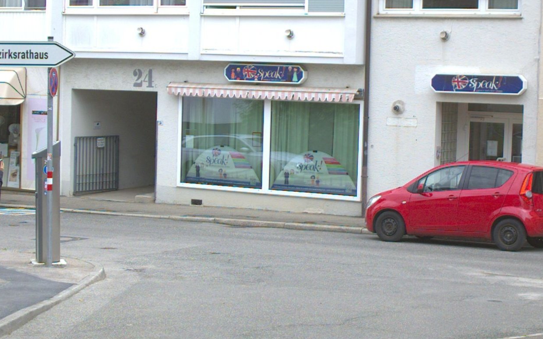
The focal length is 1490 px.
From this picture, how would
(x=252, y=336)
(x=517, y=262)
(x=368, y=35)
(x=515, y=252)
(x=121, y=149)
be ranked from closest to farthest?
(x=252, y=336) → (x=517, y=262) → (x=515, y=252) → (x=368, y=35) → (x=121, y=149)

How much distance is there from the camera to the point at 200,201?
113 ft

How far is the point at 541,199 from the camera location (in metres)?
26.6

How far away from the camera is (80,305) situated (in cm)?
1709

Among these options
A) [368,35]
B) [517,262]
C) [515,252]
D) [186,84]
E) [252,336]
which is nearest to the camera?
[252,336]

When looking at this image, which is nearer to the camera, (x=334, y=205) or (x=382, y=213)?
(x=382, y=213)

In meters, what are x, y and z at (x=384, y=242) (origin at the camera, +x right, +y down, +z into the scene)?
(2.12, 1.37, 28.24)

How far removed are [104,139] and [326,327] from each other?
21.7 metres

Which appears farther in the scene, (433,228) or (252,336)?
(433,228)

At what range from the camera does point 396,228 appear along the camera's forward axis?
27885 mm

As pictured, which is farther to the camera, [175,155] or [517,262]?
[175,155]

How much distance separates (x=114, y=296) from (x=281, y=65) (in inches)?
596

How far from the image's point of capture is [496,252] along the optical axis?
87.2ft

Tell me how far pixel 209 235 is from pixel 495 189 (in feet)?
18.1

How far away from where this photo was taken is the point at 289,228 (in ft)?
102

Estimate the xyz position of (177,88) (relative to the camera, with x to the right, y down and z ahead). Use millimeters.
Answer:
(-2187, -1864, 34719)

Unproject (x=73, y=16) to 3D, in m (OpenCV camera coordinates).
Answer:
(-4.73, -3.63, 35.59)

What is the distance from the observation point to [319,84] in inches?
1288

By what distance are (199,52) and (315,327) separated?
18787mm

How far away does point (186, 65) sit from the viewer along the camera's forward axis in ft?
113

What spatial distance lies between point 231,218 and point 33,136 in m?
6.84

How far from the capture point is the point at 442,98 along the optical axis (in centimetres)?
3126

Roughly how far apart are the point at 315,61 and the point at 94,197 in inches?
292
